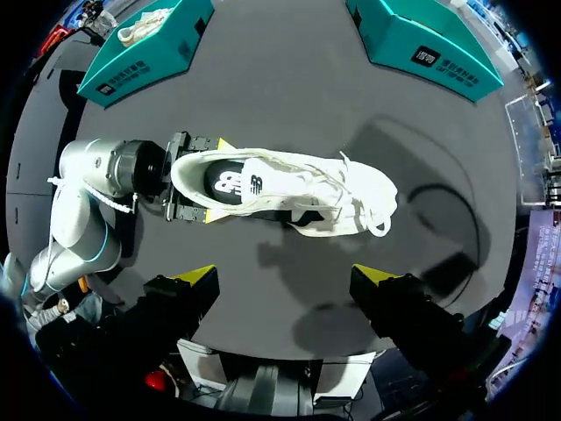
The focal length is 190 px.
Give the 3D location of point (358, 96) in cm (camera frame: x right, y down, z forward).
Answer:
(13.4, -19.1, 27.7)

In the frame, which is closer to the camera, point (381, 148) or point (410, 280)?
point (410, 280)

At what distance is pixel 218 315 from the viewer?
290mm

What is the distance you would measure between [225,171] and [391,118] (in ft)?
0.975

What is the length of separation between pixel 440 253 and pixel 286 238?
313 mm

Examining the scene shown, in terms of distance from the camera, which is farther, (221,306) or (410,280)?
(221,306)

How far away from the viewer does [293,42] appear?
0.286m

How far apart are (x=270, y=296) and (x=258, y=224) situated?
0.125m

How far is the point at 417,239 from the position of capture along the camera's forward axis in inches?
10.55

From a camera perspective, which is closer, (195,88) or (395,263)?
(395,263)

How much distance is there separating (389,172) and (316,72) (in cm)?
22.5

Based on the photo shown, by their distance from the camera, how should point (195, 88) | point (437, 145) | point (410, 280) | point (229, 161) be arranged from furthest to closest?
1. point (195, 88)
2. point (437, 145)
3. point (229, 161)
4. point (410, 280)

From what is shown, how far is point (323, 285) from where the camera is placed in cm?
27.9

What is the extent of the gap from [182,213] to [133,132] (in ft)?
0.948

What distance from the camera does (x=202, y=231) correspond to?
0.963ft

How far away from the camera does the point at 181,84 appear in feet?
0.991

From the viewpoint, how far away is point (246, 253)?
288mm

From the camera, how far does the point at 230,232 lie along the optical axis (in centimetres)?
29.0

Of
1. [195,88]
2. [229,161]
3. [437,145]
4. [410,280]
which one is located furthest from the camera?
[195,88]

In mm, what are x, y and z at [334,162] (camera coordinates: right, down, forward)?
(59, -47, 213)

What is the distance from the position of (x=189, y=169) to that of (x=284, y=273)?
208 millimetres

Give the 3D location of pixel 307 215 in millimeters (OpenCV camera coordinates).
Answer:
(27, 16, 224)

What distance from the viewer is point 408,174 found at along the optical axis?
10.65 inches
